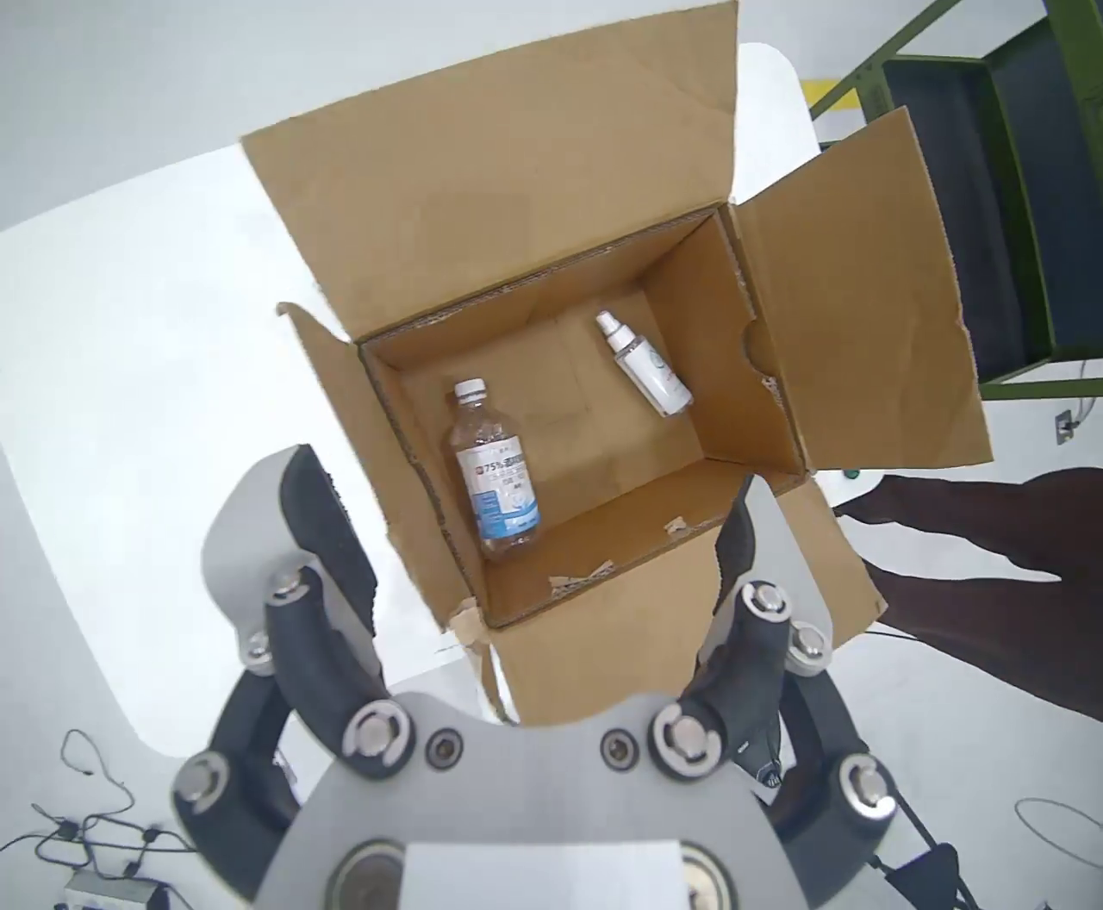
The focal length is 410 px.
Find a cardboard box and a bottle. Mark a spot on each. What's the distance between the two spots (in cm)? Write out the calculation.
Cardboard box: at (465, 213), depth ≈ 25.4 cm
Bottle: at (484, 440), depth ≈ 39.2 cm
Difference across the image ≈ 13.6 cm
Depth difference = 39.2 - 25.4 = 13.8 cm
Distance = sqrt(difference across the image^2 + depth difference^2) = sqrt(13.6^2 + 13.8^2) = 19.4 cm
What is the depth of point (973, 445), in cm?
24.5
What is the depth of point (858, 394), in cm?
29.0
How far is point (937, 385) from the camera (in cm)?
24.9
